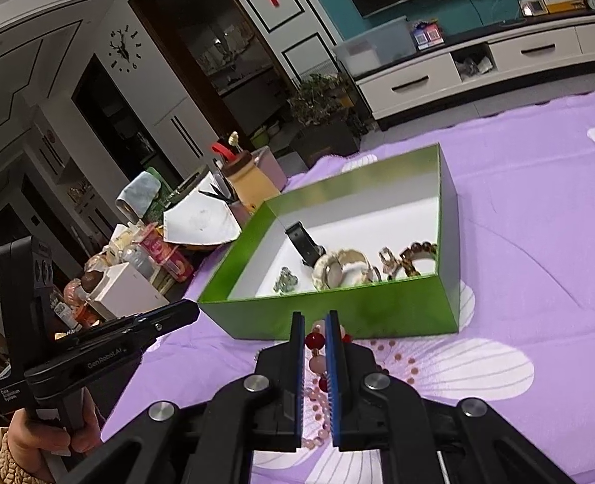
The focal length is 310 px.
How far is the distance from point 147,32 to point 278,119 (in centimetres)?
202.8

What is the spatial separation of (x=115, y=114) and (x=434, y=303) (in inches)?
179.59

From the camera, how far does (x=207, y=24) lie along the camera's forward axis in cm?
347.4

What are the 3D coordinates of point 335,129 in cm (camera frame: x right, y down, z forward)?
(22.1, -68.1, 180.4)

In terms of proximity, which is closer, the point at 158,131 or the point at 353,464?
the point at 353,464

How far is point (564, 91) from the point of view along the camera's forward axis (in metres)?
1.071

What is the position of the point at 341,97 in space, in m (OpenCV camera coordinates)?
(0.281, -0.962, 1.930)

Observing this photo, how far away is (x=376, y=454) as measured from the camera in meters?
0.186

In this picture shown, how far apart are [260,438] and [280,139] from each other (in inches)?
135.61

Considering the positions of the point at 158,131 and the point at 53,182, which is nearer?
the point at 158,131

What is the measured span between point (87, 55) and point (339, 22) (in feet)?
9.071

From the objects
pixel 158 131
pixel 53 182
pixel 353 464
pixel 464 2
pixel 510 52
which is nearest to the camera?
pixel 353 464

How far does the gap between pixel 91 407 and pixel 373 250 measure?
1.092 feet

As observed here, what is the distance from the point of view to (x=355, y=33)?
174.7cm

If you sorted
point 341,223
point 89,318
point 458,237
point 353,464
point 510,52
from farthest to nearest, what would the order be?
point 510,52, point 89,318, point 341,223, point 458,237, point 353,464

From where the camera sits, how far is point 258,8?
1.784 metres

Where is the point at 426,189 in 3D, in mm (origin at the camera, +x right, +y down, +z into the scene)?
(162, -66, 367)

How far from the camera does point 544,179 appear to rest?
277 mm

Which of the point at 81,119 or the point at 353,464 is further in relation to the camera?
the point at 81,119

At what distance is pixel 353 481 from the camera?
0.581ft

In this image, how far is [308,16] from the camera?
1738 millimetres

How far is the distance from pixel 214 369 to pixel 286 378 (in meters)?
0.316

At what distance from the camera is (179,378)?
381 millimetres
